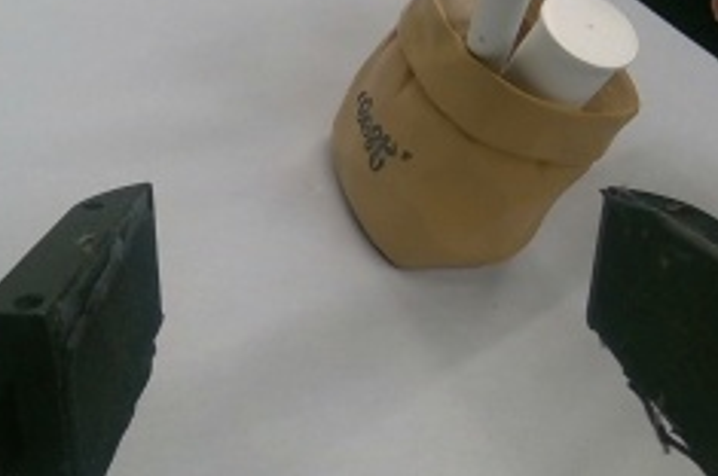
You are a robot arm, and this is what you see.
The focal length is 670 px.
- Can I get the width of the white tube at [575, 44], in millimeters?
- 22 mm.
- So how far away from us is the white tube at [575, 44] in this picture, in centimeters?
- 16.3 cm.
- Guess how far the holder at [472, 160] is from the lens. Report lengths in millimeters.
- 190 mm.
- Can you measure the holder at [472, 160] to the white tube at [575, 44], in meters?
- 0.042 m.
